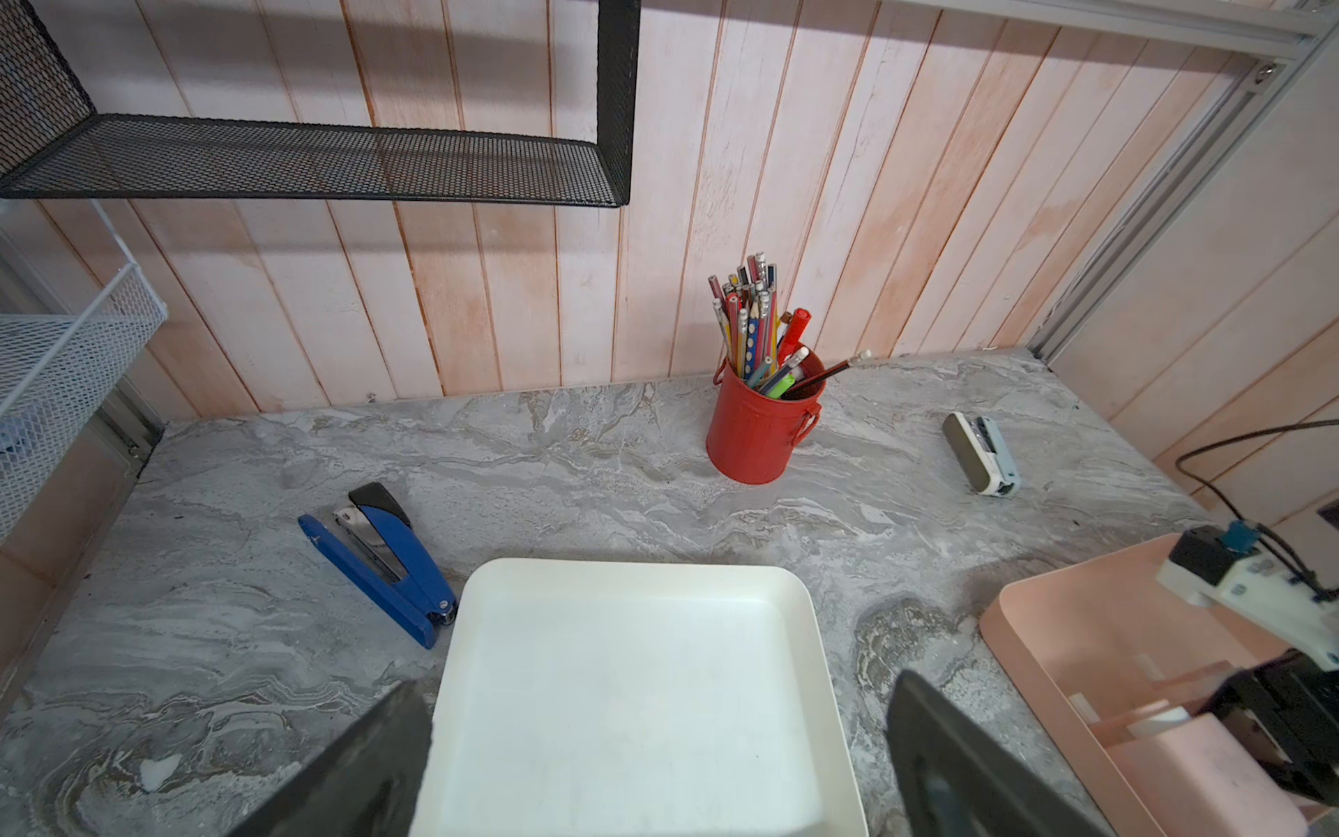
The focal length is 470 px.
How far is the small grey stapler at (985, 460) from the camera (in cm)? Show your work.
Physical size ≈ 9.7 cm
Edges: (962, 413), (1004, 496)
Size in pixels = √((1004 − 962)² + (496 − 413)²) = 93 px
Distance from the camera = focal length × physical size / size in pixels = 470 × 9.7 / 93 = 49.0 cm
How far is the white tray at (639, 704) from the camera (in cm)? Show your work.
Physical size ≈ 27.1 cm
Edges: (438, 697), (834, 697)
Size in pixels = 834 − 438 = 396 px
Distance from the camera = focal length × physical size / size in pixels = 470 × 27.1 / 396 = 32.2 cm
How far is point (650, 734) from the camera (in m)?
0.327
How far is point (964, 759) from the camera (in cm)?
7.1
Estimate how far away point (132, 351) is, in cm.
33.0
